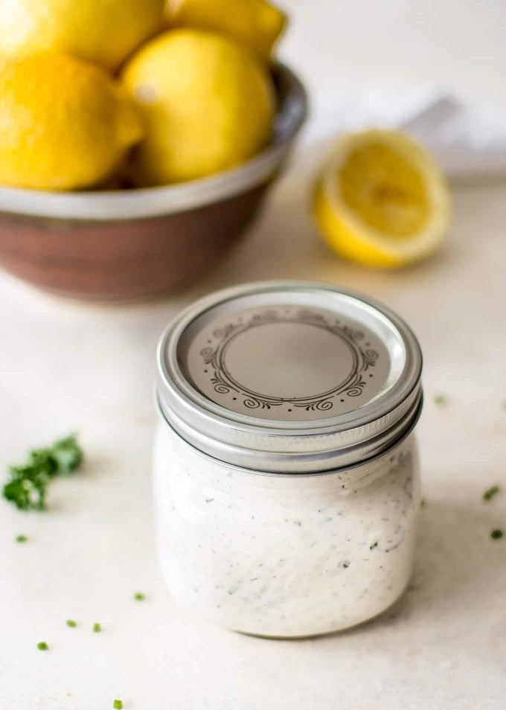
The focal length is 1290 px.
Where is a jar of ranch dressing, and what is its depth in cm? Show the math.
Position in the image: (288, 457)
Edge pixels: (285, 635), (288, 281)
Size in pixels = sqrt((288 - 285)^2 + (635 - 281)^2) = 354 px
True size ≈ 11.2 cm
Depth = focal length * true size / size in pixels = 1290 * 11.2 / 354 = 40.8 cm
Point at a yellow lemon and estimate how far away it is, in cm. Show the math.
Position in the image: (197, 105)
Edge pixels: (169, 182), (221, 35)
Size in pixels = sqrt((221 - 169)^2 + (182 - 35)^2) = 156 px
True size ≈ 6.6 cm
Depth = focal length * true size / size in pixels = 1290 * 6.6 / 156 = 54.6 cm
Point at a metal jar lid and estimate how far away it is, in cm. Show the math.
Position in the image: (289, 377)
Edge pixels: (159, 373), (418, 382)
Size in pixels = sqrt((418 - 159)^2 + (382 - 373)^2) = 259 px
True size ≈ 8.3 cm
Depth = focal length * true size / size in pixels = 1290 * 8.3 / 259 = 41.3 cm
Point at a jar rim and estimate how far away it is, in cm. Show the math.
Position in the image: (295, 475)
Edge pixels: (164, 426), (414, 430)
Size in pixels = sqrt((414 - 164)^2 + (430 - 426)^2) = 250 px
True size ≈ 7.7 cm
Depth = focal length * true size / size in pixels = 1290 * 7.7 / 250 = 39.7 cm
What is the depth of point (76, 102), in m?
0.511
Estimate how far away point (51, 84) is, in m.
0.510
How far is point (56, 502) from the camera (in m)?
0.491
